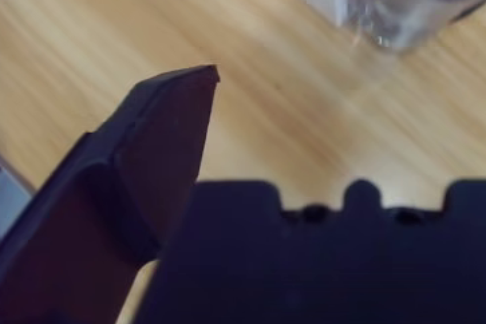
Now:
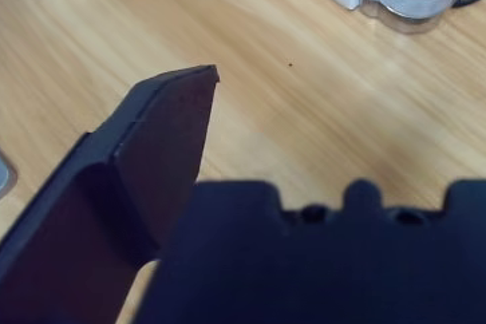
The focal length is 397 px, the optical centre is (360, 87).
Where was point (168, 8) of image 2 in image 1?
[151, 23]
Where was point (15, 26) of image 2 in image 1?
[1, 44]
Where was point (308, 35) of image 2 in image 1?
[295, 54]
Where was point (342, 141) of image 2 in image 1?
[327, 163]
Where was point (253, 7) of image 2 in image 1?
[238, 21]
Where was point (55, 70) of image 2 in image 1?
[52, 93]
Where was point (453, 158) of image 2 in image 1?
[426, 179]
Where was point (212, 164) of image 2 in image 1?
hidden
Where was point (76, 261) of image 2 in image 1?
on the gripper
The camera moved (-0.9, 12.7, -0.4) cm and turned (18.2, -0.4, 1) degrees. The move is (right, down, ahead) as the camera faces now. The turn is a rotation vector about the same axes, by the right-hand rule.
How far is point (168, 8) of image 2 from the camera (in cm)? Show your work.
Match in image 1: (151, 23)
Lens distortion: small
With the camera's turn undone = (151, 23) rotated by (-18.2, 0.4, -1) degrees = (154, 154)
Parallax in y = 154 - 8 = 146 px
Pixels from centre = 154 - 87 = 67 px
Depth = (focal length * move down - pixels from centre * move ahead) / parallax = (397 * 12.7 - 67 * (-0.4)) / 146 = (5041.9 - (-26.8)) / 146 = 5068.7 / 146 = 34.7 cm
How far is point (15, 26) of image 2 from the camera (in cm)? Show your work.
Match in image 1: (1, 44)
Lens distortion: too large to triangulate
Depth by eye ~ 33.4 cm
